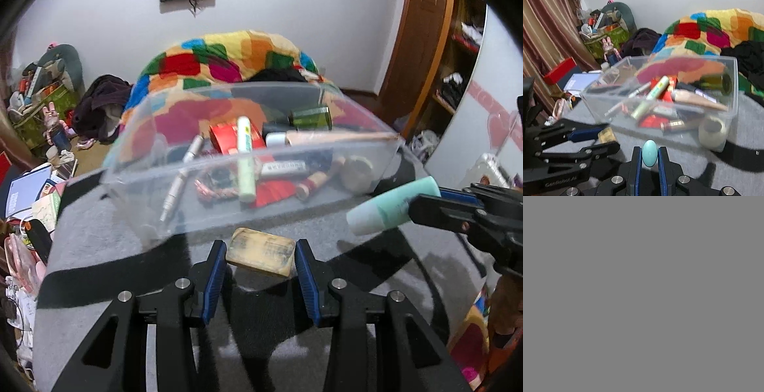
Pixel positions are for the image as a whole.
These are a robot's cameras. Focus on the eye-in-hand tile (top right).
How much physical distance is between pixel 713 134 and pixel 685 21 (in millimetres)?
805

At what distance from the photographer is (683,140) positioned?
0.190m

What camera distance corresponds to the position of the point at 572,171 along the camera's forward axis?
0.109 metres

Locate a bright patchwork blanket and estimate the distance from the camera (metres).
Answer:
(721,30), 0.667 metres

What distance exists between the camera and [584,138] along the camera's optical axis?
201mm

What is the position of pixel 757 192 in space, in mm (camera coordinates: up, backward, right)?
(-104, -101, 133)

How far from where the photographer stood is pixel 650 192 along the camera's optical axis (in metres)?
0.146

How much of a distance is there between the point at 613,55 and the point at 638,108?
3.563ft

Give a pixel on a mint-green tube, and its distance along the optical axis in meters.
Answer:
(650, 153), 0.113 meters

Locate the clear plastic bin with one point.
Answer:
(733, 91)

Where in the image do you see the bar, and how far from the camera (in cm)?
(606, 134), 20.4 cm

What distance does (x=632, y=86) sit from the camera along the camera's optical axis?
1.222 feet

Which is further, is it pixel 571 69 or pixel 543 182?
pixel 571 69

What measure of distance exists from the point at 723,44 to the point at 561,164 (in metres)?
0.813

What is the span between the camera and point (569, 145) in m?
0.245

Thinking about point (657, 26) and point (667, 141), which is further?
point (657, 26)

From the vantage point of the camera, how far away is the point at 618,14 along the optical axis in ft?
5.414

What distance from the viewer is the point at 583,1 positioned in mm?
1802

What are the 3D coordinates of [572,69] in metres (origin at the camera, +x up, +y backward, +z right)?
(0.254, -1.116, -0.594)

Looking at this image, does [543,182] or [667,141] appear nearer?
[543,182]

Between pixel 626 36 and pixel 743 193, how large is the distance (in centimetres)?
191.4
